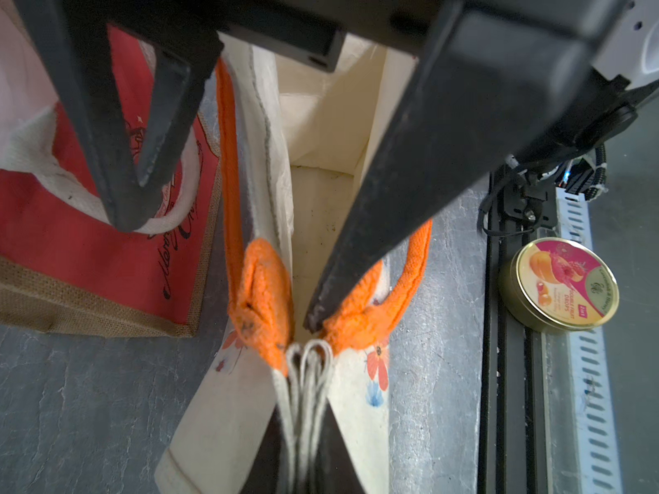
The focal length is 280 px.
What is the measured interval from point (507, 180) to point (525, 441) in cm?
30.1

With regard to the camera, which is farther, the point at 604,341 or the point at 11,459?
the point at 604,341

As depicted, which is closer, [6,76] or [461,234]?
[6,76]

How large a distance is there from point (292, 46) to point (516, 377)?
1.246 feet

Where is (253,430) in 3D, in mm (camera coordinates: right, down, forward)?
(-33, 73, 114)

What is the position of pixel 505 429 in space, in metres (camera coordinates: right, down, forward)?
(0.182, 0.179, 0.306)

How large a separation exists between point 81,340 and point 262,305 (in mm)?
347

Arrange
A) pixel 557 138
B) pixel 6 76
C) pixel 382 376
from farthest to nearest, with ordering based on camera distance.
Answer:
pixel 557 138
pixel 6 76
pixel 382 376

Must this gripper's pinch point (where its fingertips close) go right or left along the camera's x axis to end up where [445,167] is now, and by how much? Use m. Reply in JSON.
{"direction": "right", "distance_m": 0.029}

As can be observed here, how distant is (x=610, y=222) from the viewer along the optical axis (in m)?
0.419

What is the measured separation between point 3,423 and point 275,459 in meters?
0.394

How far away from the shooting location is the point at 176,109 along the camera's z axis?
0.325 feet

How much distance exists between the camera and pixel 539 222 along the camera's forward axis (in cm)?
39.6

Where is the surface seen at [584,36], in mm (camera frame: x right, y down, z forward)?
(32, -25, 39)

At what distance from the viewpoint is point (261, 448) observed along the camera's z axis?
6.8cm

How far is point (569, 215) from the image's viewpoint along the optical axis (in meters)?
0.418

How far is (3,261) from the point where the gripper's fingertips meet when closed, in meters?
0.157

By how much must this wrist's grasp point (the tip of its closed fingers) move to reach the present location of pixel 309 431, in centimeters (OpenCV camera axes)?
(0.4, -0.7, -2.3)

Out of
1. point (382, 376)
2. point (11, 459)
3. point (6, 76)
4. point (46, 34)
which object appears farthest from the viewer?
point (11, 459)

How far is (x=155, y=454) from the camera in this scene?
25.9cm

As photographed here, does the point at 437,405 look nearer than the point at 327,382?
No

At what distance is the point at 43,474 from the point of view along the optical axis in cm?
24.1

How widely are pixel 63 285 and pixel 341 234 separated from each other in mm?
186

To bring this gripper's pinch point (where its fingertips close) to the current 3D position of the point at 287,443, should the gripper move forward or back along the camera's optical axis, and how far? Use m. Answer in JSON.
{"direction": "back", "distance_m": 0.026}

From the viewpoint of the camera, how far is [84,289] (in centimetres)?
16.7

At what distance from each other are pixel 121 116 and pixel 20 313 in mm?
303

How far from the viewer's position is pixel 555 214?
15.95 inches
